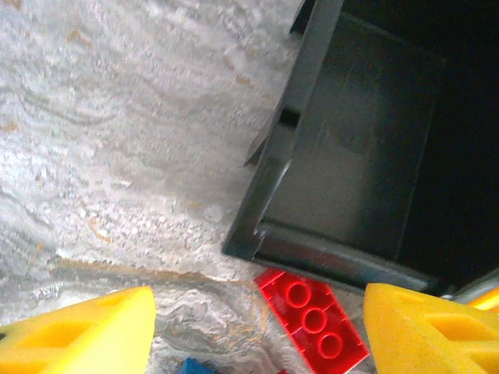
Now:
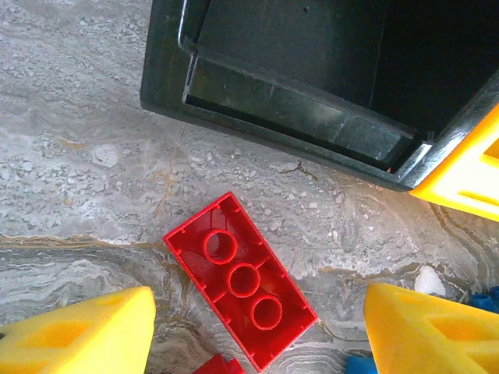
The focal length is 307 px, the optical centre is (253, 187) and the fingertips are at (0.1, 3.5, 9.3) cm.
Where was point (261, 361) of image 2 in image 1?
out of view
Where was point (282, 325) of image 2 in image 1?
[341, 356]
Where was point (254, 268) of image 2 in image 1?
[321, 311]
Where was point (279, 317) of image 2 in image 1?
[339, 350]
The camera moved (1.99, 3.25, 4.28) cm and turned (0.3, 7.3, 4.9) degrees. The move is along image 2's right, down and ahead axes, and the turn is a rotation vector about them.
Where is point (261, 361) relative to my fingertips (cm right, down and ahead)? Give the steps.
Match in image 1: out of view, so can't triangulate
Estimated depth ≈ 11.7 cm
Right of the camera = (x - centre x) · depth / focal length = (261 - 253) · 11.7 / 307 = 0.3 cm
Down from the camera = (y - centre y) · depth / focal length = (361 - 187) · 11.7 / 307 = 6.6 cm
Offset = (right, down, depth) - fingertips = (0.3, 6.6, 11.7) - (0.1, 3.5, 9.3) = (0.2, 3.1, 2.4) cm
Between the fingers? no
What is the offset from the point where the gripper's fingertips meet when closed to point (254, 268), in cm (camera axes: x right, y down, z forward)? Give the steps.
Match in image 1: (321, 311)
Lens distortion: small
Corrected for the turn = (321, 311) rotated by (-0.3, -7.3, -4.9) degrees = (291, 306)
Parallax in y = 306 - 268 = 38 px
Pixels from centre = 306 - 187 = 119 px
Depth = (focal length · move down - pixels from centre · move ahead) / parallax = (307 · 3.25 - 119 · 4.28) / 38 = (997.75 - 509.32) / 38 = 488.43 / 38 = 12.9 cm
Right of the camera = (x - centre x) · depth / focal length = (254 - 253) · 12.9 / 307 = 0.0 cm
Down from the camera = (y - centre y) · depth / focal length = (268 - 187) · 12.9 / 307 = 3.4 cm
Offset = (right, down, depth) - fingertips = (0.0, 3.4, 12.9) - (0.1, 3.5, 9.3) = (-0.1, -0.1, 3.6) cm
Between the fingers? no
